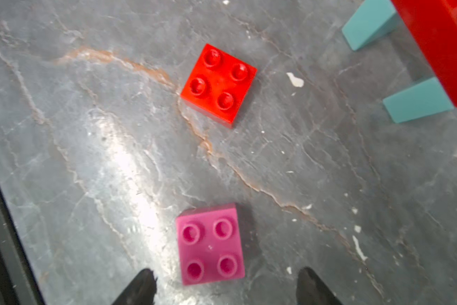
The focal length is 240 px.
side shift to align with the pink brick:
Left by 1 cm.
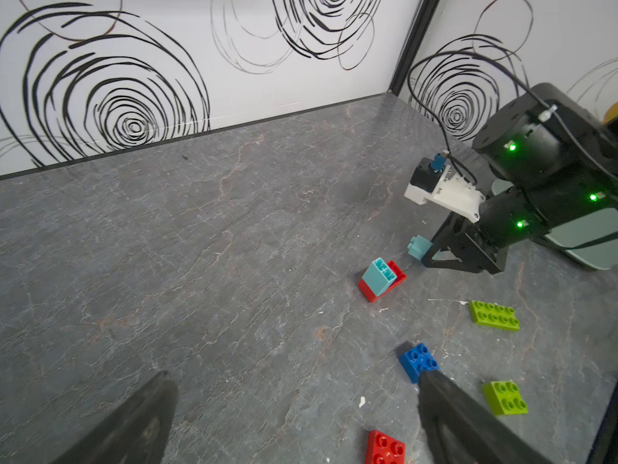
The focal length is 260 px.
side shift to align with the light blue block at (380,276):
Right by 11 cm.
